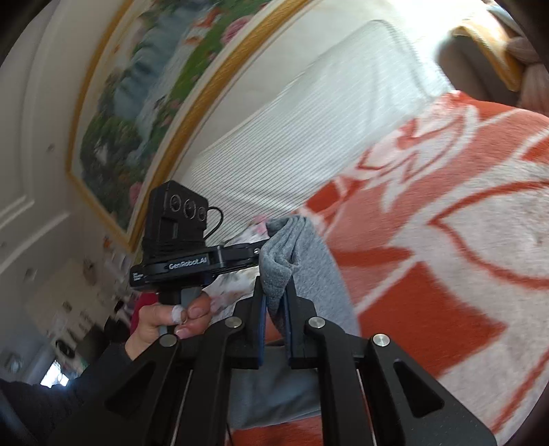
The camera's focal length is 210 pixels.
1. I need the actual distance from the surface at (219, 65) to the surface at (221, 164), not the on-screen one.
19.0in
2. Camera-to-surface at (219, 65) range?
26.6in
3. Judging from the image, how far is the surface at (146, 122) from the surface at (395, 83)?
43.6in
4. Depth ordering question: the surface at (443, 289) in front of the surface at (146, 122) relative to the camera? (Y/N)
Y
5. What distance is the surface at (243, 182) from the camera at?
26.0in
